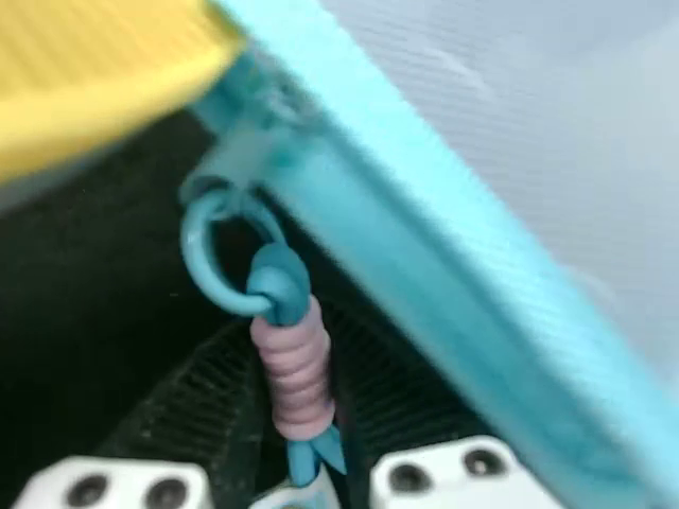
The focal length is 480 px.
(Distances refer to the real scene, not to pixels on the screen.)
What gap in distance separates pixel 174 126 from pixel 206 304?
5.5 cm

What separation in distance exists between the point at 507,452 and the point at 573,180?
0.369 ft

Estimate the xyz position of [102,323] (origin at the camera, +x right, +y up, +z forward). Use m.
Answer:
(-0.061, -0.020, 0.129)

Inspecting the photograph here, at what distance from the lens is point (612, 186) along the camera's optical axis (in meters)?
0.161

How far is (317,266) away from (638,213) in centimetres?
10.9

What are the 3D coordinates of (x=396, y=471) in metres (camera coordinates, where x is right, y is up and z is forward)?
(0.010, -0.034, 0.073)

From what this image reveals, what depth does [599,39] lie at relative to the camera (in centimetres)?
17.3

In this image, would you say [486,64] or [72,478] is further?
[486,64]

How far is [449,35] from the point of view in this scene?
16.1cm

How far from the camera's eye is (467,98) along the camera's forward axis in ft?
0.517

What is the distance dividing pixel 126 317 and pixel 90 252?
21mm

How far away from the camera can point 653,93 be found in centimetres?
17.2

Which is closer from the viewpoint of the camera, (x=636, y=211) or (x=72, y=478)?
(x=72, y=478)

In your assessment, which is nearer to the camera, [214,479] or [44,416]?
[214,479]

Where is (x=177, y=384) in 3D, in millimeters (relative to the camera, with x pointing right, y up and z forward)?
(-29, -25, 89)

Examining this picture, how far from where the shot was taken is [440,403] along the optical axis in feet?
0.288

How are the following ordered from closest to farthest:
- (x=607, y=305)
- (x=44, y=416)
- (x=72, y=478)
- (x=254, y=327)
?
(x=72, y=478) < (x=254, y=327) < (x=44, y=416) < (x=607, y=305)

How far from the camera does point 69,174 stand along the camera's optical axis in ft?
0.451

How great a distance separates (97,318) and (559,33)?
6.95 inches

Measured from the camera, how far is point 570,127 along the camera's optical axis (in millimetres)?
163

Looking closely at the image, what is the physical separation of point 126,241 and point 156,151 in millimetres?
28

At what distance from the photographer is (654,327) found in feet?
0.500

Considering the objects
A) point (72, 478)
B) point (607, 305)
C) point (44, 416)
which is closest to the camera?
point (72, 478)
